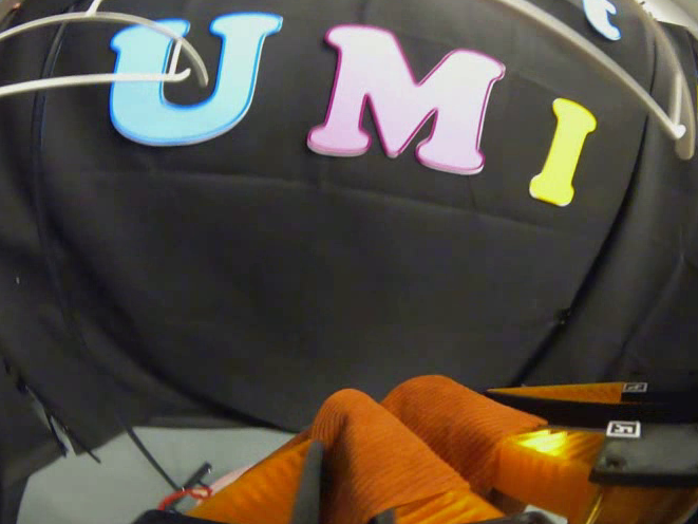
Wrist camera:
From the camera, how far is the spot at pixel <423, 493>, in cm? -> ~8.4 cm
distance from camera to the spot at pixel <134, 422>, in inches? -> ~31.9 in
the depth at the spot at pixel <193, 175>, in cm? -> ~51.7 cm
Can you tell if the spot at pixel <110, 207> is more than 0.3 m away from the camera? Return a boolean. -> True
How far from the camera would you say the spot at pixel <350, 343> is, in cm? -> ~72.4 cm
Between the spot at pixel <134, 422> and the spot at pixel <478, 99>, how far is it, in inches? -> ~52.7 in
